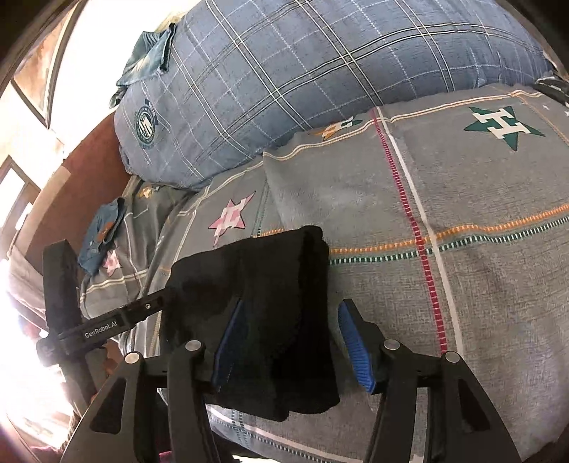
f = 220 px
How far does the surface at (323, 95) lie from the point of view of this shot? 33.1 cm.
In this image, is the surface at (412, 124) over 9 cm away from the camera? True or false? True.
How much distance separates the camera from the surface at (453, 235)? 12.5 cm.
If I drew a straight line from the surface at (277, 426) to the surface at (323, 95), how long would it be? 47.3 cm.
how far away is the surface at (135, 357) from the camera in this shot 6.2 cm.
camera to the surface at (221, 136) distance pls 44.5 cm.
